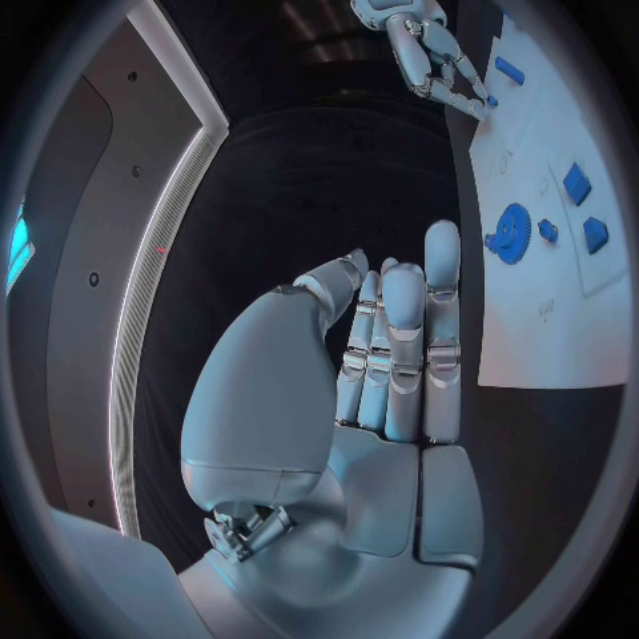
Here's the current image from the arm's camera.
In this image, which is closer: the spot at 390,135 or the spot at 187,188?
=> Between the spot at 390,135 and the spot at 187,188, the lens is nearest to the spot at 390,135.
From the camera's viewpoint, is the spot at 269,266 closer in than the spot at 374,220?
=> no
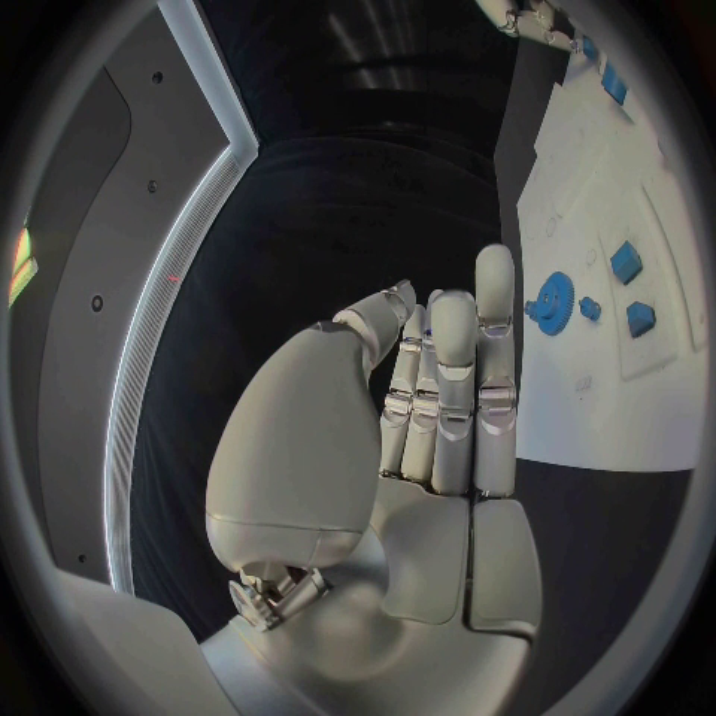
From the camera's viewpoint, is the spot at 211,363 closer in than the spot at 257,167?
=> yes
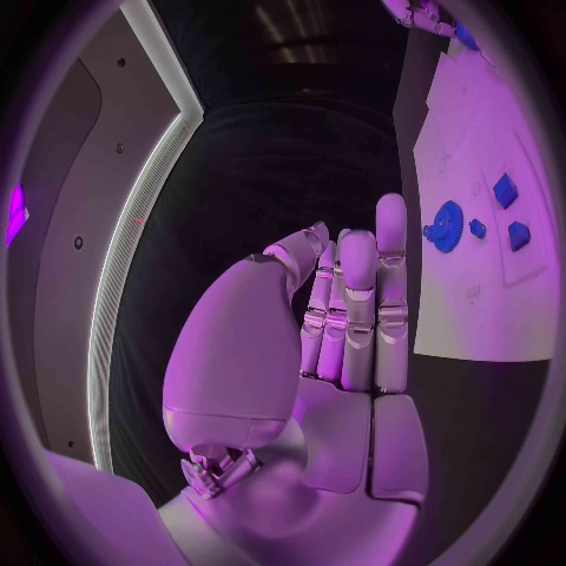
From the camera's viewpoint, is the spot at 351,122 closer in than the spot at 421,248?
=> no
